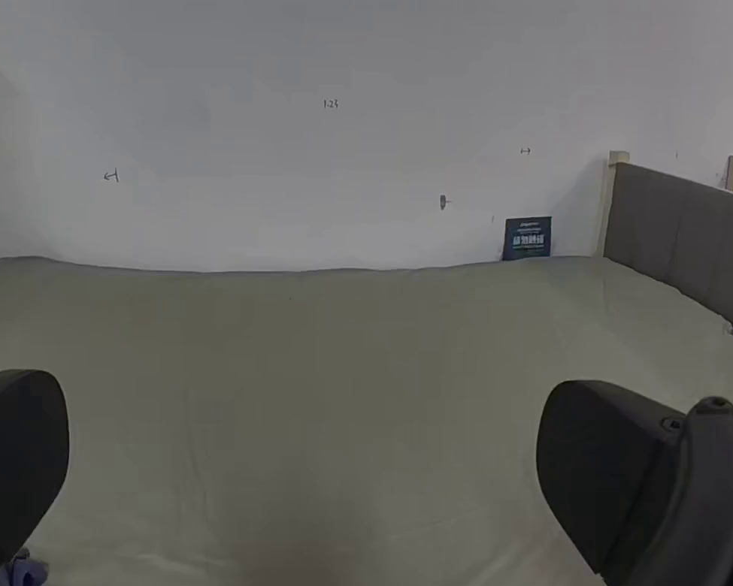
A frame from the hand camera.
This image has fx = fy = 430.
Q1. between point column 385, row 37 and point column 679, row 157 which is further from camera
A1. point column 679, row 157

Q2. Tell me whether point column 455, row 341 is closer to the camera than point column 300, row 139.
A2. yes

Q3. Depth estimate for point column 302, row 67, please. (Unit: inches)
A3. 39.4 in

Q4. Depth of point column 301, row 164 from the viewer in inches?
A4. 43.9 in

